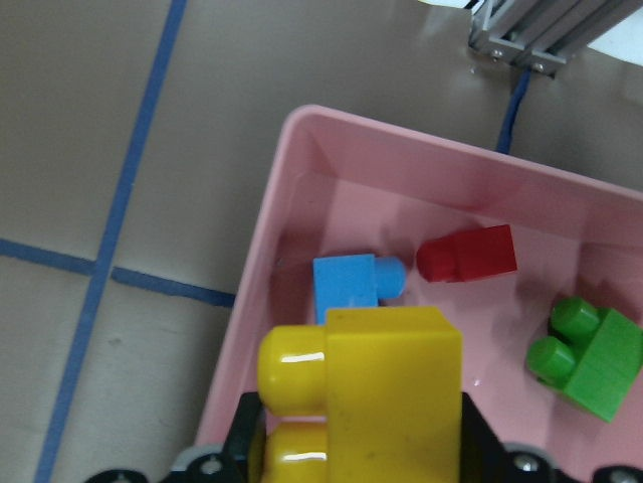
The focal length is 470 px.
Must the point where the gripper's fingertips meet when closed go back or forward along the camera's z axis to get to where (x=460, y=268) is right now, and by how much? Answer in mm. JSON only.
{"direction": "forward", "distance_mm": 136}

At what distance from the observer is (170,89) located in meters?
0.319

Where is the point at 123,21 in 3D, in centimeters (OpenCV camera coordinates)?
(-13.8, -15.2, 31.9)

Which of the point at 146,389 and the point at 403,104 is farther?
the point at 403,104

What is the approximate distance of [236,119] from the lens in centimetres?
32.2

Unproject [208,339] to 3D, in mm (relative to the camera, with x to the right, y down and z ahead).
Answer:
(-78, 65, 313)

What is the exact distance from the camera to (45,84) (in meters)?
0.313

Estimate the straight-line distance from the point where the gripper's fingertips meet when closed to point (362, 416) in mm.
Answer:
33

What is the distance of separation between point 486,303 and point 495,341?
1.07 inches

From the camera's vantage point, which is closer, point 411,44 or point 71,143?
point 71,143

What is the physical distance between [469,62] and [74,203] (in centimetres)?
29.1

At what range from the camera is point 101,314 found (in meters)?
0.309

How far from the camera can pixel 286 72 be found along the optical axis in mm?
326

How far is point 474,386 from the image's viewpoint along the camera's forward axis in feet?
1.058

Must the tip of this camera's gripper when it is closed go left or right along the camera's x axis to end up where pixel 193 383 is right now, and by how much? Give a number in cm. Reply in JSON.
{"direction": "left", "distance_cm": 10.0}

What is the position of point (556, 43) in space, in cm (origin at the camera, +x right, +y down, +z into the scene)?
(15.1, -13.0, 30.3)

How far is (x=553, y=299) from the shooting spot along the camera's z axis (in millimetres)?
330

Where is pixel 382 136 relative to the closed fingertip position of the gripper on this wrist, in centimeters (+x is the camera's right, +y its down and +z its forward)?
(1.6, -11.0, 6.8)

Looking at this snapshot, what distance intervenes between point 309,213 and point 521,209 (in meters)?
0.137

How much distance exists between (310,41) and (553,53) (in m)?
0.165

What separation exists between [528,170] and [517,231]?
0.112 m

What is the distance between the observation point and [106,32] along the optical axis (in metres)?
0.318

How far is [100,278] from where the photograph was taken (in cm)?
31.0

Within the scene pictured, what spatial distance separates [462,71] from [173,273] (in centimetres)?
24.7
